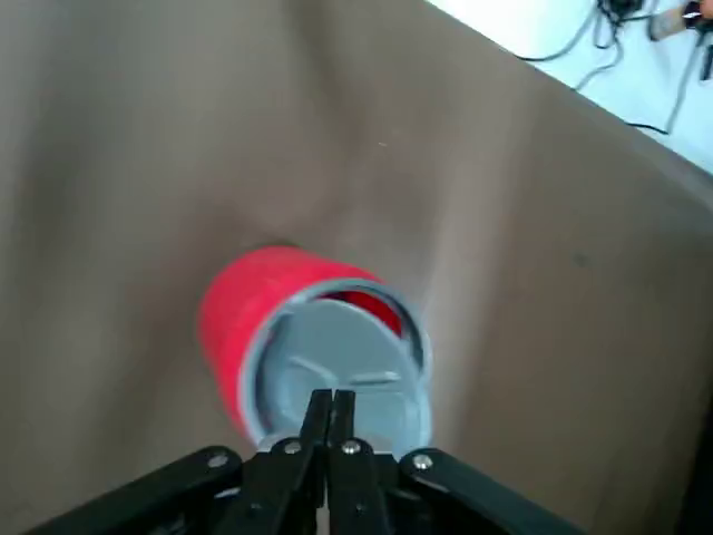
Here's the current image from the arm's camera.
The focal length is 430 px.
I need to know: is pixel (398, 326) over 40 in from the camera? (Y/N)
N
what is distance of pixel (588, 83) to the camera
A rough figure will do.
Roughly 28 in
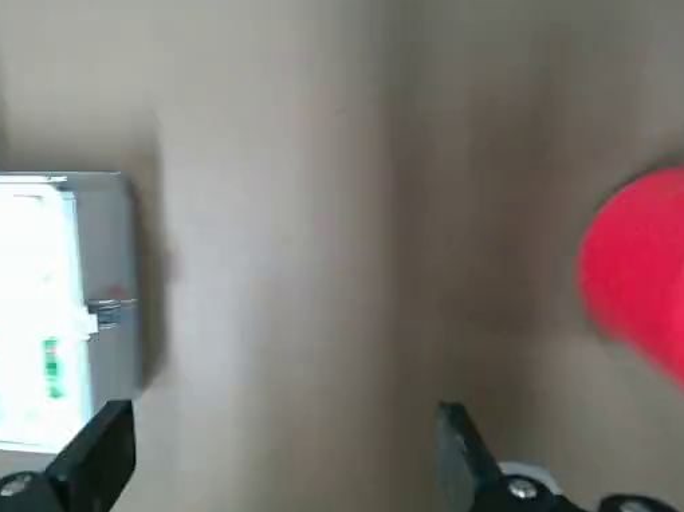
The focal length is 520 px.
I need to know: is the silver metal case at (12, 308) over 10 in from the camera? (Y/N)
Y
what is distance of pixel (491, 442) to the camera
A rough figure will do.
Roughly 23 in
